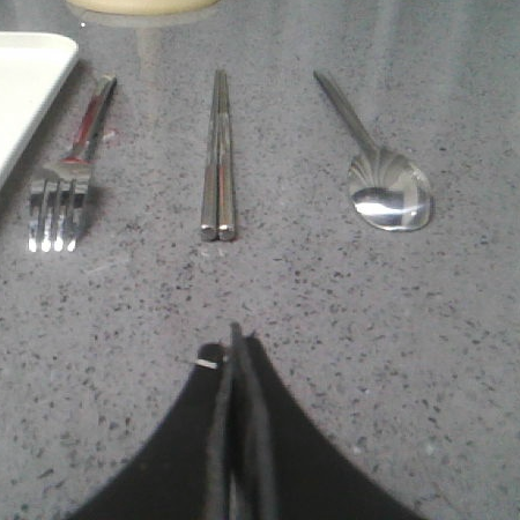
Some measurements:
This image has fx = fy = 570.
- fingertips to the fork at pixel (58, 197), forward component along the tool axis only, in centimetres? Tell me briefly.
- Something like 13.2 cm.
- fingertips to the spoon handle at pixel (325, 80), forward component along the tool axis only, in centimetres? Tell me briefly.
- Something like 27.8 cm.
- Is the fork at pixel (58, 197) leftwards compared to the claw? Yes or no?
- yes
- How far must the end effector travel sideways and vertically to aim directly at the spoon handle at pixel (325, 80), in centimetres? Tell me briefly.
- Translate 6.0 cm right and 3.2 cm up.
